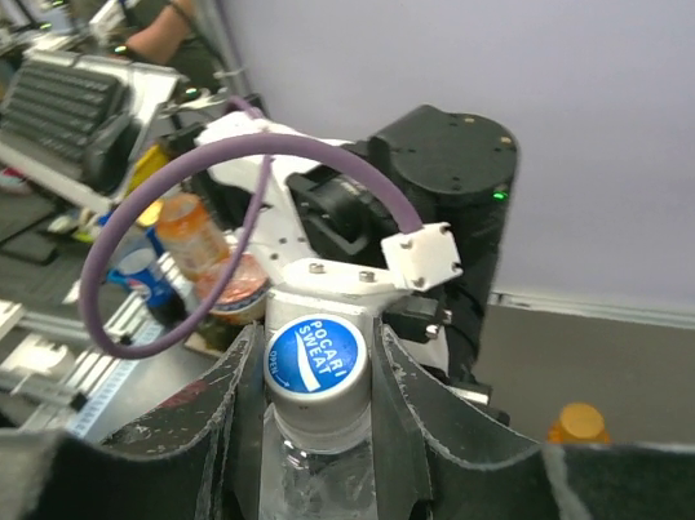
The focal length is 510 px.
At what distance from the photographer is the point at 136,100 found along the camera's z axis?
0.629m

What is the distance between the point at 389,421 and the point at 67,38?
2.847 metres

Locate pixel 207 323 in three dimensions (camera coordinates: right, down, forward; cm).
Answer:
(-22.5, 10.1, 80.4)

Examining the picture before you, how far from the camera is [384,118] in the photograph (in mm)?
705

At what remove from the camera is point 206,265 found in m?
0.896

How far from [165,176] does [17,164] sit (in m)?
0.747

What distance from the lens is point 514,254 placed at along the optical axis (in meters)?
0.793

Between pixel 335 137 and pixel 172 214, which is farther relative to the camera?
pixel 172 214

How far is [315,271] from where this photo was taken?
0.596ft

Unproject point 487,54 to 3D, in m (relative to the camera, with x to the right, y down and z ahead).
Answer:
(0.163, -0.239, 0.595)

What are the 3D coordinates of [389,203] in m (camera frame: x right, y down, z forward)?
(0.013, -0.018, 0.164)

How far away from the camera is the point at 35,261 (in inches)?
97.38

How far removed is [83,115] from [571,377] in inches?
28.63

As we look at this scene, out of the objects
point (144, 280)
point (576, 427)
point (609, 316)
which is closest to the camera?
point (576, 427)

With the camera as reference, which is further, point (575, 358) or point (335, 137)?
point (335, 137)

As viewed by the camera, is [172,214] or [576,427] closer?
[576,427]

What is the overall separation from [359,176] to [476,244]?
0.332 ft

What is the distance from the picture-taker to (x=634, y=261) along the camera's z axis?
28.37 inches

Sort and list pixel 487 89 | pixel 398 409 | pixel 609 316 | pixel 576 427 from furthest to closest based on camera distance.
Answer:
pixel 609 316 → pixel 487 89 → pixel 576 427 → pixel 398 409

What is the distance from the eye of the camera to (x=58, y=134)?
0.687 meters

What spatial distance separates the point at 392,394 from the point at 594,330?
698 millimetres

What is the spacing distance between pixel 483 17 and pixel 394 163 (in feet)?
1.416

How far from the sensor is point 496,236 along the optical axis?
0.253 m
